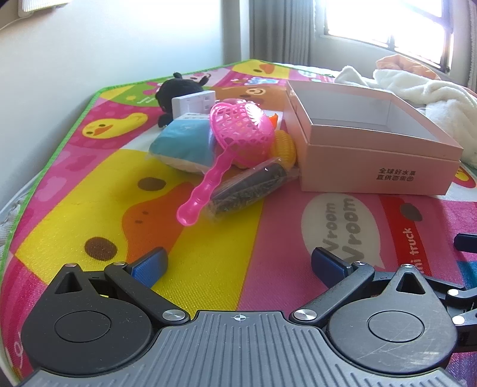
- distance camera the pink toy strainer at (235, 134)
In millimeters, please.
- Estimated at 194 mm.
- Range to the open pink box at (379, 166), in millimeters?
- Around 175 mm.
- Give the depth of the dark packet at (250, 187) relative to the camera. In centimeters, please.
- The dark packet at (250, 187) sits about 18.0 cm away.
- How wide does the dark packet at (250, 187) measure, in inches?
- Something like 1.0 in.
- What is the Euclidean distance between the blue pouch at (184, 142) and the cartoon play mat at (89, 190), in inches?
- That's roughly 4.6 in.
